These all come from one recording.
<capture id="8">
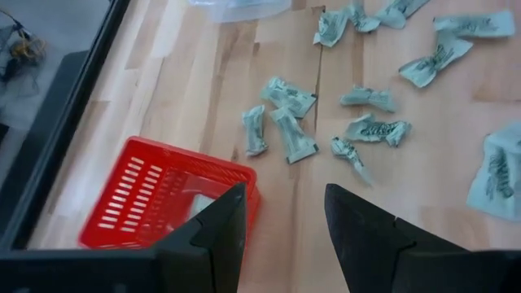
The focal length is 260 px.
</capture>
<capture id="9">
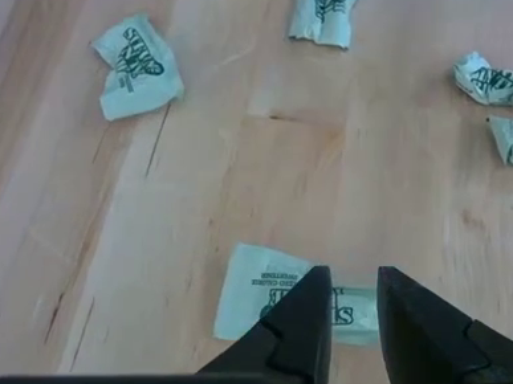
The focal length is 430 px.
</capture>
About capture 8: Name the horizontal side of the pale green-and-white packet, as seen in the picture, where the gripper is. left
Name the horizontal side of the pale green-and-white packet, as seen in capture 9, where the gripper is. left
